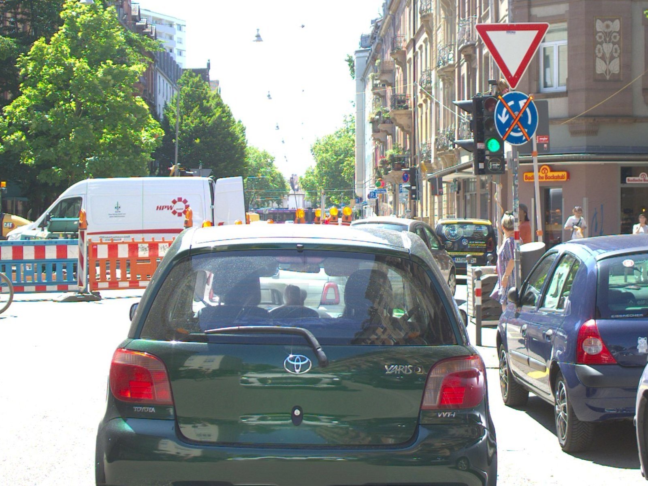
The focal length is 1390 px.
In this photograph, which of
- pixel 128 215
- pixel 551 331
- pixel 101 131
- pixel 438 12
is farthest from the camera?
pixel 438 12

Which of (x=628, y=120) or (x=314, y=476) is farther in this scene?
(x=628, y=120)

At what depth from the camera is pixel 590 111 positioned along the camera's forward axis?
4007 centimetres

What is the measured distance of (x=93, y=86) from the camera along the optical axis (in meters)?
45.3

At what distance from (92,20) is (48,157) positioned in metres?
4.90

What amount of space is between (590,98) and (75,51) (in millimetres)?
16846

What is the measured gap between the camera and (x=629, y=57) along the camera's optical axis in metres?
39.9

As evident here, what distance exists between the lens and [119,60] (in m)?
46.8

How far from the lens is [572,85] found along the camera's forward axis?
135ft

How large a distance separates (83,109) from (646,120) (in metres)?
19.3

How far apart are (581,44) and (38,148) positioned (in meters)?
19.3

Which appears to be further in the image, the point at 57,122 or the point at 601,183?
the point at 57,122

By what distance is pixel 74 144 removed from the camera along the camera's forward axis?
1792 inches

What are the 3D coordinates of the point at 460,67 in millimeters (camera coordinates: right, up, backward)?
(5706, 7303, -58075)

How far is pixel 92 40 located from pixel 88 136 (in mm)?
8020

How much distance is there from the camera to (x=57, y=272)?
3102 centimetres

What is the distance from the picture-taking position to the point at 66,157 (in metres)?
45.1

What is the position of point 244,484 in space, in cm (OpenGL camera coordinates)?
(-30, -90, -523)

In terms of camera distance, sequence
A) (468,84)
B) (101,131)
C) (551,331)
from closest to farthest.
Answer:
(551,331), (101,131), (468,84)

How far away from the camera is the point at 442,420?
5.37 meters

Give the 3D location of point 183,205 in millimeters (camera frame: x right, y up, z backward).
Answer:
(-3840, 1018, -37864)

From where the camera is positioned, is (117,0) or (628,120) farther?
(117,0)

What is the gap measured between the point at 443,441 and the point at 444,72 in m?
62.0
